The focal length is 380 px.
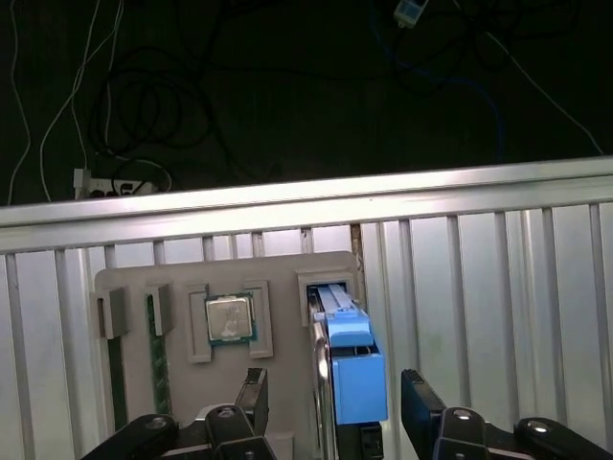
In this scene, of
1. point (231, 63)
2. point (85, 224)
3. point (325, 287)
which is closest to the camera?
point (325, 287)

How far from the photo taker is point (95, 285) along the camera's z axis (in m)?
0.299

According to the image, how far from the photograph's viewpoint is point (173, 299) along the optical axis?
294 mm

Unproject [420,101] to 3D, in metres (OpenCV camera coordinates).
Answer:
(0.346, -0.404, 1.138)

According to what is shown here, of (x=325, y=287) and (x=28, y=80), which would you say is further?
(x=28, y=80)

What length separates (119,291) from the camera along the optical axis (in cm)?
28.9

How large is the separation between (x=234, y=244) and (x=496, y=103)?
1.131 m

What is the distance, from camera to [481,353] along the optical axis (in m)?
0.310

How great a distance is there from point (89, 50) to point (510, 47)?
1275mm

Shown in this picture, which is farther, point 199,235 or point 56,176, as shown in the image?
point 56,176

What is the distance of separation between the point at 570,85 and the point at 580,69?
0.059 meters

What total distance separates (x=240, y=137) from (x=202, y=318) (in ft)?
3.014

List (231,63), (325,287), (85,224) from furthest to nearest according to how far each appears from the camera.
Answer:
(231,63)
(85,224)
(325,287)

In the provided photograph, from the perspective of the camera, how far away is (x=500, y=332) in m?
0.311

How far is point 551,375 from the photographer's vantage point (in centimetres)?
31.1

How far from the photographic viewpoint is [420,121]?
3.740ft

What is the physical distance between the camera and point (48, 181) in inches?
44.58

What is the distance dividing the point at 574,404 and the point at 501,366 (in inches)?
2.74

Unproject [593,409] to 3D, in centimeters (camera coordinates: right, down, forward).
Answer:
(23.9, 14.5, 31.2)

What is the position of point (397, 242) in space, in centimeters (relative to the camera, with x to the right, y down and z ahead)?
(7.4, 0.6, 30.9)

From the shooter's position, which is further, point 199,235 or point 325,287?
point 199,235

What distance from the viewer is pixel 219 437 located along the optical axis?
3.60 inches

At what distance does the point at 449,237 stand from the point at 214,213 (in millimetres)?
193
